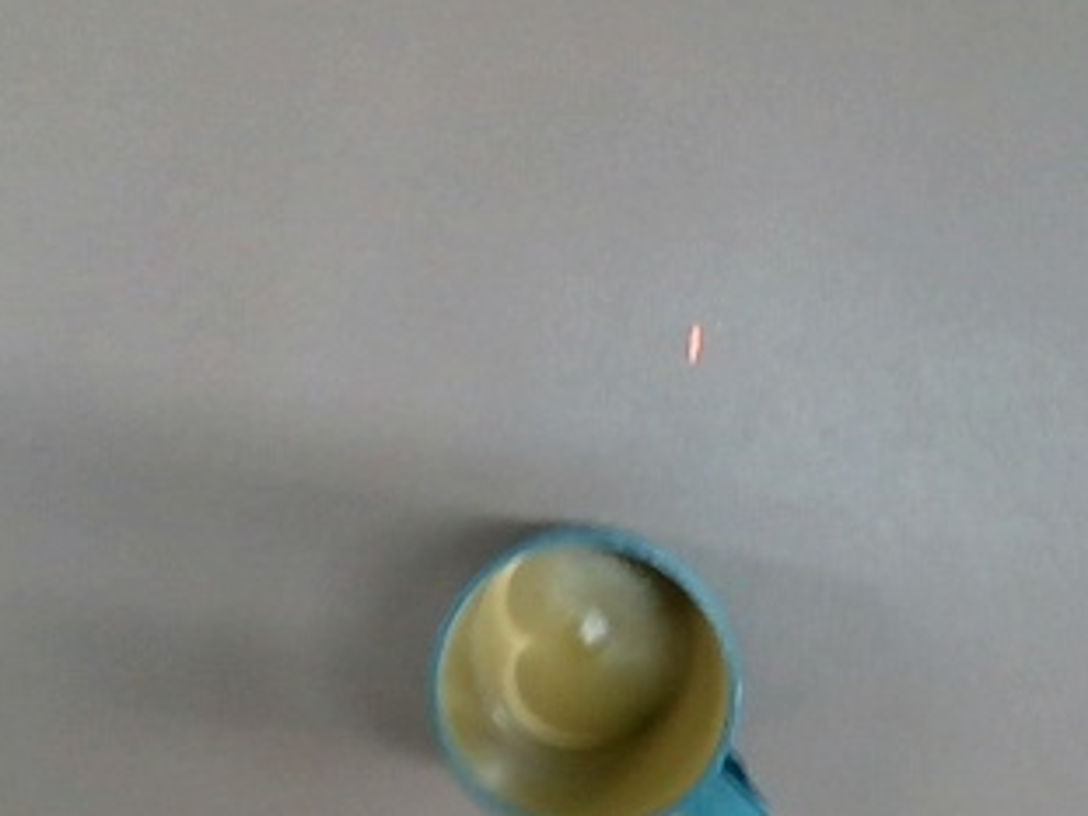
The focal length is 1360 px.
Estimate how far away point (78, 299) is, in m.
0.449
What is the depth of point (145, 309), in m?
0.448
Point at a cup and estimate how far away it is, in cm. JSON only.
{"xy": [585, 688], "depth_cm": 44.7}
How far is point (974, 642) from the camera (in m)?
0.442
